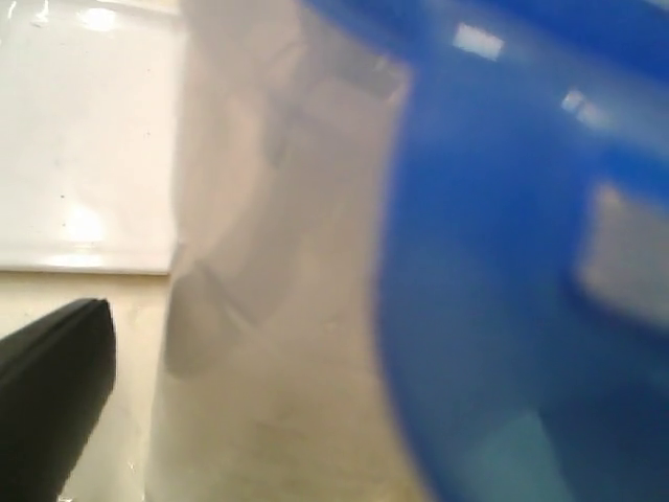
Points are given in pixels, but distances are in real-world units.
Determine the distance from point 211,236 to point 186,338.
approx 0.050 m

What is the direct line distance between point 78,70 and point 109,264?
It comes to 0.124 m.

I'd like to know the distance between point 182,192 and point 30,283.
It's about 0.072 m.

Estimate depth: point 186,338.
0.191 m from the camera.

What's the z-distance of point 140,459 from the camera?
Estimated at 0.161 m.

Which one is deeper in the image, point 109,264 or point 78,70?
My answer is point 78,70.

